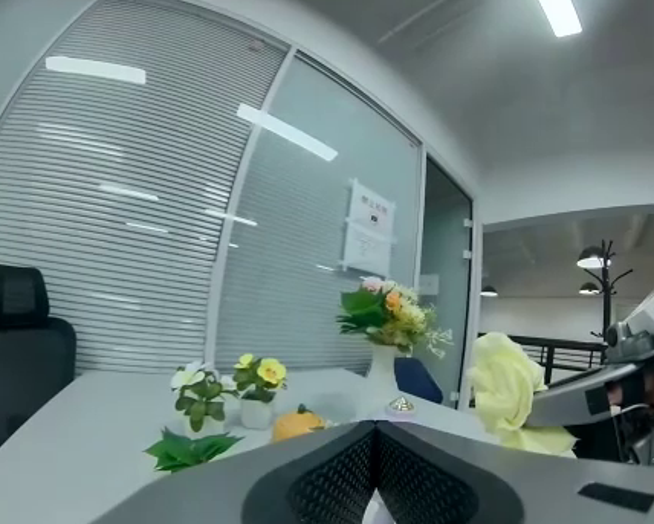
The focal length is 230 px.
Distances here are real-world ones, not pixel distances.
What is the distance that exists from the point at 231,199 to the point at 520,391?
1.007m

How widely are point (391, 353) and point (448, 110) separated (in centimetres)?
266.7

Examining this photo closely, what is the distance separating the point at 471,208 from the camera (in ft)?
7.120

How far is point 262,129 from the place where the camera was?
1021 mm

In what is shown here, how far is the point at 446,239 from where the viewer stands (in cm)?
224.3

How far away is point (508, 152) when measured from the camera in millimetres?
2107

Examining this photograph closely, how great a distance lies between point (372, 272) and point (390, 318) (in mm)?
804

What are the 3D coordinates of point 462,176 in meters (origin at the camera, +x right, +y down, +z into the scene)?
(1.283, -0.901, 2.012)

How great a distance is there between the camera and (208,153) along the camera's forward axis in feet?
2.906

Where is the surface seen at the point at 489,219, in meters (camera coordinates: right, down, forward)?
(1.684, -0.523, 2.080)

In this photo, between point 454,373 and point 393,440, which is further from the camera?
point 454,373

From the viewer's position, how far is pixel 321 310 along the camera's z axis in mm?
1056

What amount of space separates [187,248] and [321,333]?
2.144ft

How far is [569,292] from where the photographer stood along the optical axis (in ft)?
6.451

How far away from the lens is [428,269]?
2.269 meters

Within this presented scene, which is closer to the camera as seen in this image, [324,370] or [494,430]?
[494,430]

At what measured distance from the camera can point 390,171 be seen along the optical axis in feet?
4.709

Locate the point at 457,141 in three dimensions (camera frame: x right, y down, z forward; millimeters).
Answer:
(1281, -1321, 2082)

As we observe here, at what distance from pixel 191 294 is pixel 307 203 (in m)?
0.622

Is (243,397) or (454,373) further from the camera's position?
(454,373)

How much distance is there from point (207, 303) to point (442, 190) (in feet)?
7.166

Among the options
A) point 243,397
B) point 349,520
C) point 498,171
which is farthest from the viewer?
point 498,171

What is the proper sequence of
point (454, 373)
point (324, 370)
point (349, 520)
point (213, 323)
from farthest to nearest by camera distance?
point (454, 373) > point (324, 370) > point (213, 323) > point (349, 520)
